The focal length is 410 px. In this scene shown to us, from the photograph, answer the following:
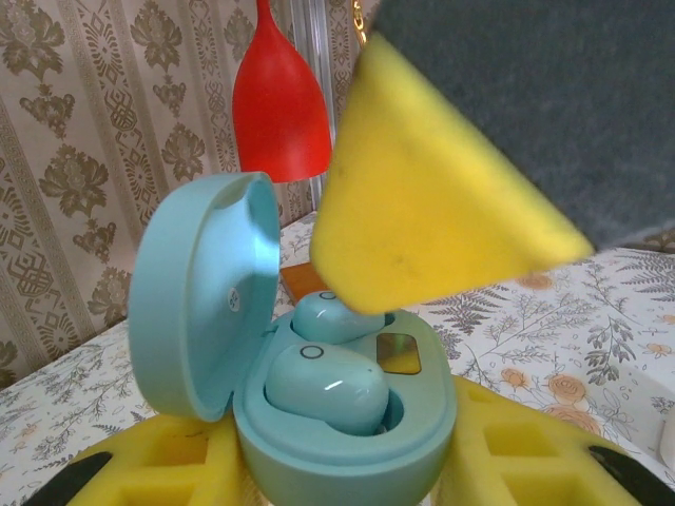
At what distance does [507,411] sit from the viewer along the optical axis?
71mm

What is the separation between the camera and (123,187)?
46.5 cm

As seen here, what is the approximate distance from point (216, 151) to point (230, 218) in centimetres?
53.4

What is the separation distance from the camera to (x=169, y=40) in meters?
0.487

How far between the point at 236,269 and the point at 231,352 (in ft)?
0.056

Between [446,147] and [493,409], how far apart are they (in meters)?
0.050

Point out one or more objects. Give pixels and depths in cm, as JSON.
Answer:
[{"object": "teal charging case", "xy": [348, 444], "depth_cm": 5.8}]

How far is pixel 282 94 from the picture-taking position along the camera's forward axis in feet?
1.021

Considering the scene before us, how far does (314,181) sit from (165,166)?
32.4 centimetres

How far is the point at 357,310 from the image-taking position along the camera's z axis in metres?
0.068

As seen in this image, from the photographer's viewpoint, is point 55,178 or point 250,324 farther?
point 55,178

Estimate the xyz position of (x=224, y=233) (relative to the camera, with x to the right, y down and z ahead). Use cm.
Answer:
(-2.2, -0.4, 7.8)

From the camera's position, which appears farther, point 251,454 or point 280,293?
point 280,293

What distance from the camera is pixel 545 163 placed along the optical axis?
41 millimetres

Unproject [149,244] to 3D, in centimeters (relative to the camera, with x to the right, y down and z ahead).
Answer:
(-2.5, -0.1, 5.4)

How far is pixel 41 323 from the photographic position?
40.8 centimetres

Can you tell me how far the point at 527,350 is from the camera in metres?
0.367

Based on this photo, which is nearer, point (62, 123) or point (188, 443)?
point (188, 443)
